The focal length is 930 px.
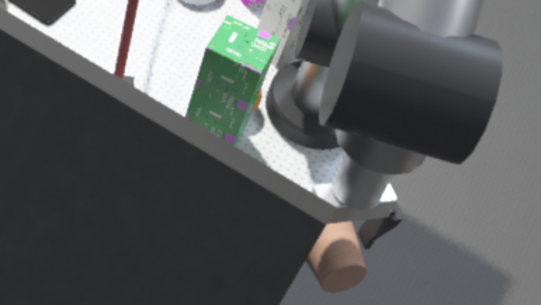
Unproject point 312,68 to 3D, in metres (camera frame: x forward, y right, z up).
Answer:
(1.271, 0.057, 0.114)

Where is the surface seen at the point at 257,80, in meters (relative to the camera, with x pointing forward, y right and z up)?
(1.146, -0.016, 0.088)

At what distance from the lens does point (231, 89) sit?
1.175 meters

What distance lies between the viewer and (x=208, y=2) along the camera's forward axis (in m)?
1.448

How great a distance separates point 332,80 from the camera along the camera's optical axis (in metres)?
0.806

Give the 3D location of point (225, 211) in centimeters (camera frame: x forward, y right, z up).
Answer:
(79.5, -3.8, -5.0)

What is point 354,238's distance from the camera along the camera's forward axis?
953 mm

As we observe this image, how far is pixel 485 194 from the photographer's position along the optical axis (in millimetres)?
2270

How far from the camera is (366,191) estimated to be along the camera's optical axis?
0.866 meters

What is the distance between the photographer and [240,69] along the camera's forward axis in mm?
1142

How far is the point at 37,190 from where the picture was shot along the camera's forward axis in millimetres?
927

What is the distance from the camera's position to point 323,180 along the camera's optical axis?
4.320 feet
